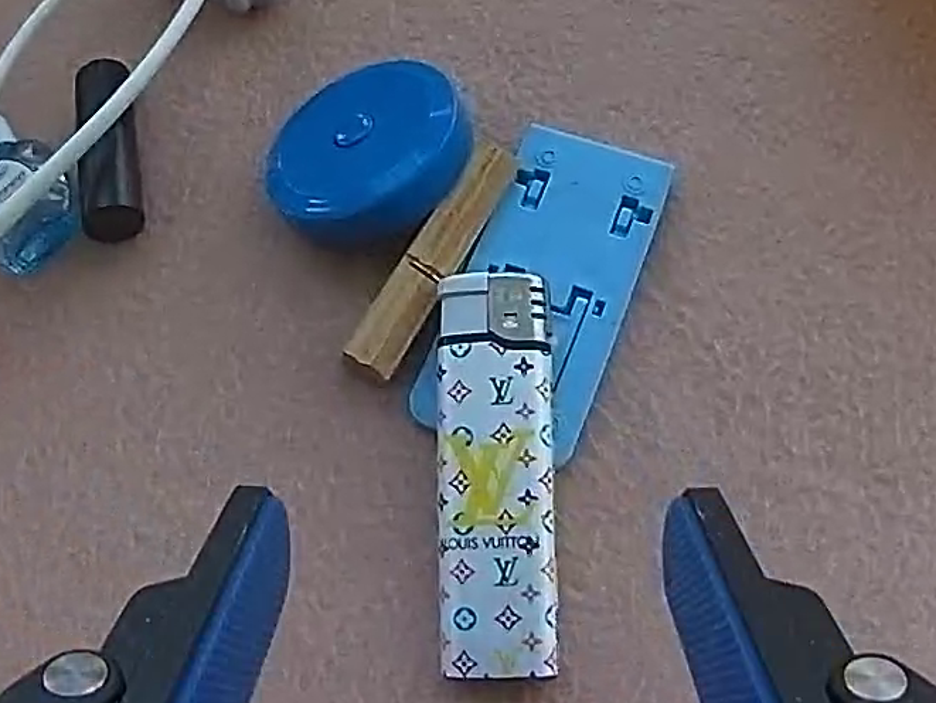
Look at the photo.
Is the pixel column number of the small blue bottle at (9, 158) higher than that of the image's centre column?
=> no
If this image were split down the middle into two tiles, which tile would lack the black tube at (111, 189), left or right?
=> right
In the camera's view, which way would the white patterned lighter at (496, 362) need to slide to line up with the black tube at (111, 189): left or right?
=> left
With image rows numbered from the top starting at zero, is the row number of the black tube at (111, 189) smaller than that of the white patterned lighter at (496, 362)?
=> yes
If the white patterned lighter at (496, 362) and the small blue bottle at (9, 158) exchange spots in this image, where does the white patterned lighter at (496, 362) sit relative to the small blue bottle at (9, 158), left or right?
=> left
